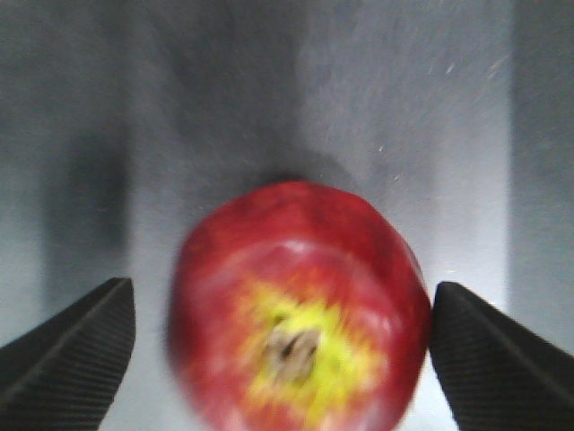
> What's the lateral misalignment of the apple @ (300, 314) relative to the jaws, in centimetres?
0.2 right
